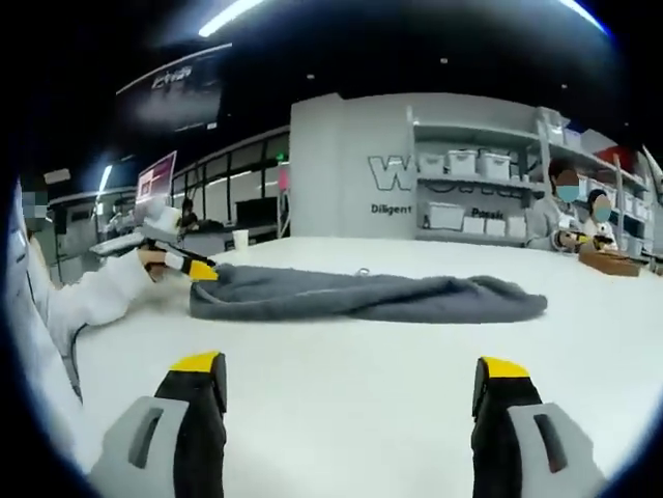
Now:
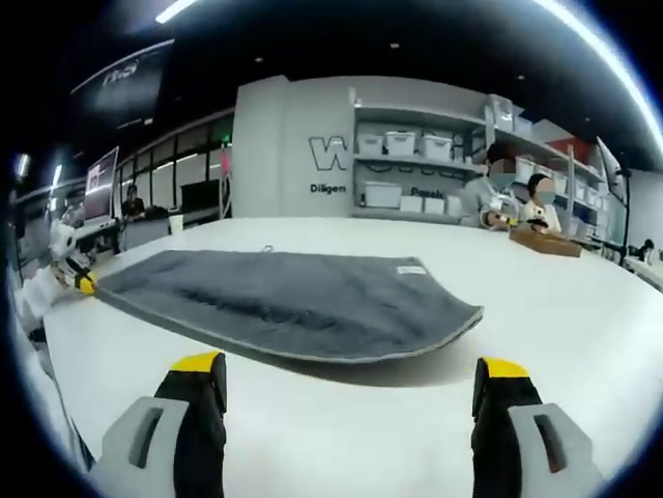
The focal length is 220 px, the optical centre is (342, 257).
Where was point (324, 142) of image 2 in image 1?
[383, 161]
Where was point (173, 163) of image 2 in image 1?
[227, 179]
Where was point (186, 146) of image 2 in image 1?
[240, 163]
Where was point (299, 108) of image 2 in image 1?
[356, 126]
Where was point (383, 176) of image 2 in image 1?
[445, 197]
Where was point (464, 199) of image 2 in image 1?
[532, 220]
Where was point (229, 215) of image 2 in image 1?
[288, 233]
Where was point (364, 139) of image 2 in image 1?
[424, 158]
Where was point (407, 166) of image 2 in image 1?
[468, 186]
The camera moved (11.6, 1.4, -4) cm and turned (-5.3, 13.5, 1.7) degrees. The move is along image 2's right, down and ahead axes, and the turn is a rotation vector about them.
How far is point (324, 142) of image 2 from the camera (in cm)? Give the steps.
Match in image 1: (383, 161)
Lens distortion: too large to triangulate
Depth by eye ≈ 254.3 cm
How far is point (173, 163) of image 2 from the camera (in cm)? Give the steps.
Match in image 1: (227, 179)
Lens distortion: too large to triangulate
Depth by eye ≈ 316.8 cm
